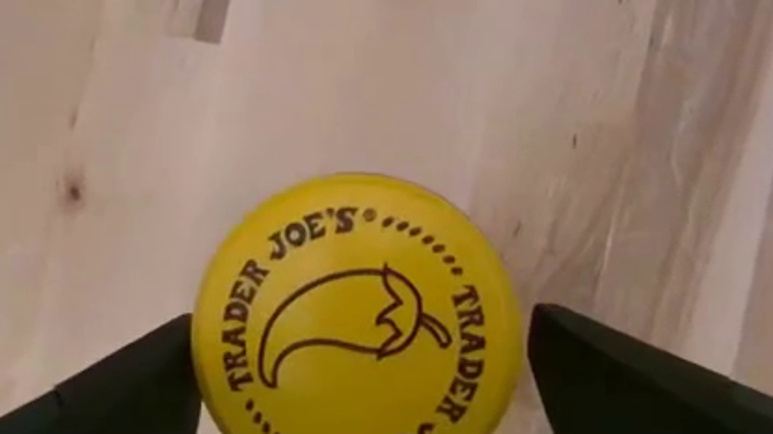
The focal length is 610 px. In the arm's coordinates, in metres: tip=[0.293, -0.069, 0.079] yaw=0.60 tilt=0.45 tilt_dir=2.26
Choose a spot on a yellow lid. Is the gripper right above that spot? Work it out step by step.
Yellow lid: pixel (356, 313)
Where the gripper would land: (366, 342)
Gap right in the picture: about -0.002 m
Gap up in the picture: about 0.006 m
Picture right, in the arm's axes = (cos(yaw), sin(yaw)) = (cos(0.60), sin(0.60)) = (0.825, 0.565)
Picture up, in the arm's axes = (-sin(yaw), cos(yaw)) = (-0.565, 0.825)
Move = gap right * picture right + gap up * picture up = -0.002 * (0.825, 0.565) + 0.006 * (-0.565, 0.825) = (-0.005, 0.004) m
Target = tip + move = (0.293, -0.069) + (-0.005, 0.004) = (0.288, -0.065) m
Length of the move = sqrt((-0.005)^2 + 0.004^2) = 0.006 m
Lined up (within 0.02 m)? 0.006 < 0.02, so yes
